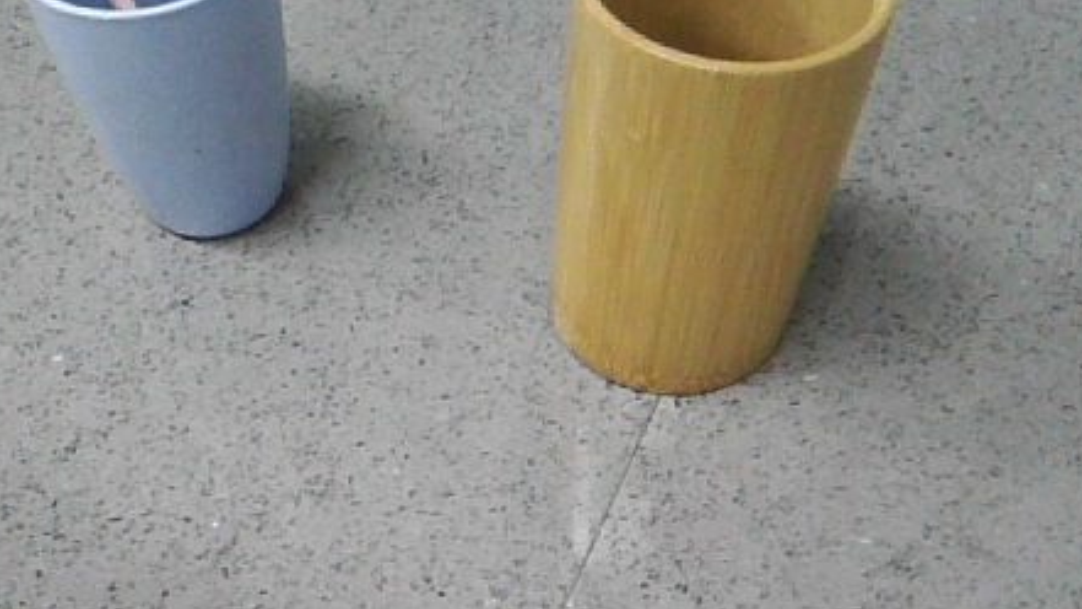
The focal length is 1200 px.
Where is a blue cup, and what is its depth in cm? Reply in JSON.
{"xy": [180, 84], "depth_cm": 36.7}
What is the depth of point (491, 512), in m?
0.369
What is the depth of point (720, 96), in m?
0.290
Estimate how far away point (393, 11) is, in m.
0.509
